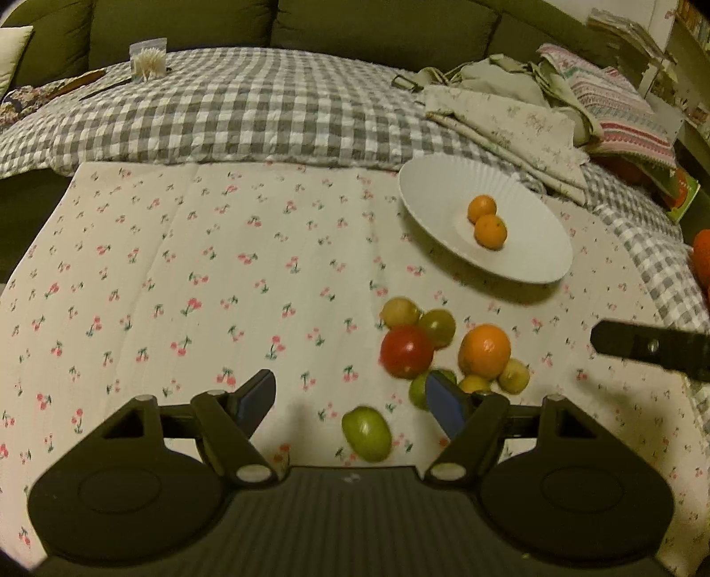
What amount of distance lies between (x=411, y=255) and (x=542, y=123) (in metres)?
0.456

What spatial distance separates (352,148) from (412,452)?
33.8cm

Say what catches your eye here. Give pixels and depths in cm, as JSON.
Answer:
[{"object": "cherry-print cloth", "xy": [177, 289], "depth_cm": 24.4}]

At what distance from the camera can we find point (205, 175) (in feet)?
1.123

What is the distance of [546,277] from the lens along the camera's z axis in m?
0.277

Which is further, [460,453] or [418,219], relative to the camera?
[418,219]

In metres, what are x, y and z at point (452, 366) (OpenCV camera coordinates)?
(0.078, 0.052, 0.243)

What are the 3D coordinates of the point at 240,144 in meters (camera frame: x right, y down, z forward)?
(-0.132, -0.184, 0.349)

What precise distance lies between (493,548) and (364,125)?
0.431 meters

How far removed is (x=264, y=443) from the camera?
0.610 ft

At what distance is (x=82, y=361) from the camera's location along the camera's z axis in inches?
7.33

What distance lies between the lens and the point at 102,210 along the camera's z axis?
285 millimetres

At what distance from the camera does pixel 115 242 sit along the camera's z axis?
26.0 cm

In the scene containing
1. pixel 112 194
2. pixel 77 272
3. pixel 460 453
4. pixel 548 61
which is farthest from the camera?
pixel 548 61

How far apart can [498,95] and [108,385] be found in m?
0.775

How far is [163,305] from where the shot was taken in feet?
0.763

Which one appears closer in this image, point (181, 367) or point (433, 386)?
point (433, 386)

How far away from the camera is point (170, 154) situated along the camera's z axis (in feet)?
1.105
